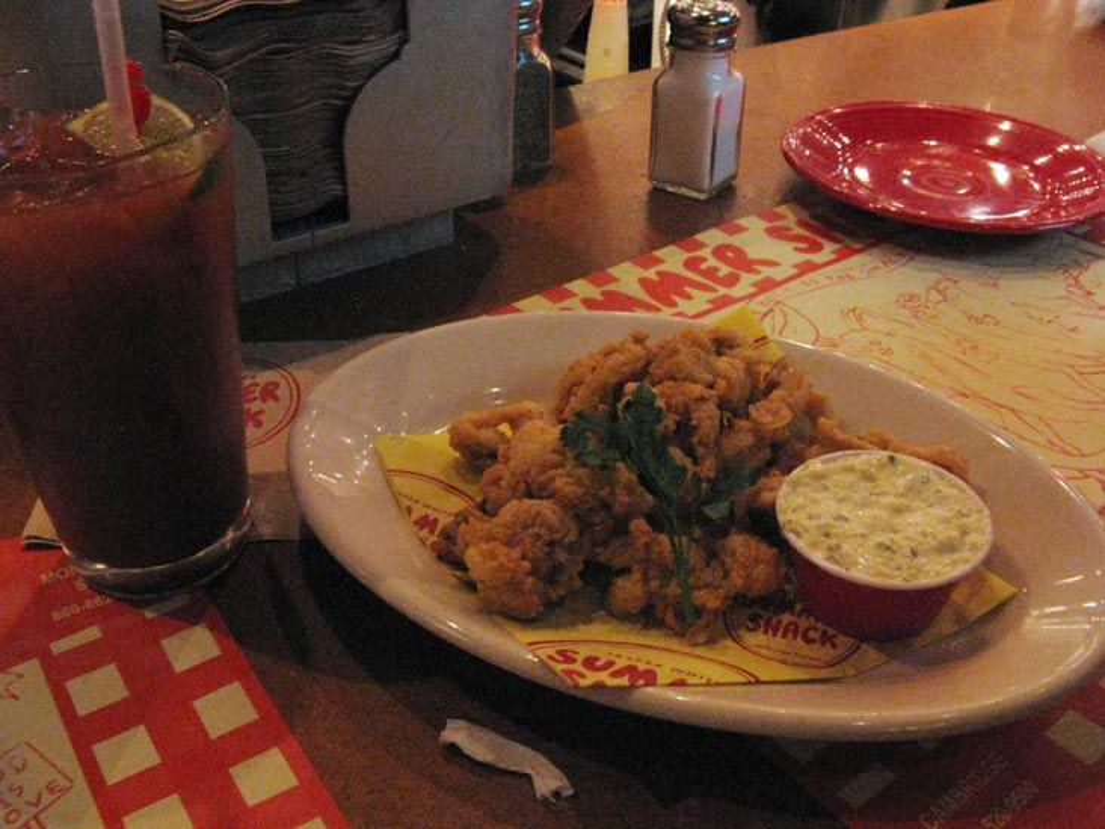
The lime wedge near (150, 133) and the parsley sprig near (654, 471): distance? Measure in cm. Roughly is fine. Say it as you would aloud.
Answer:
twenty centimetres
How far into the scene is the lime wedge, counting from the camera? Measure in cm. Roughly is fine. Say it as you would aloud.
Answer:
fifty centimetres
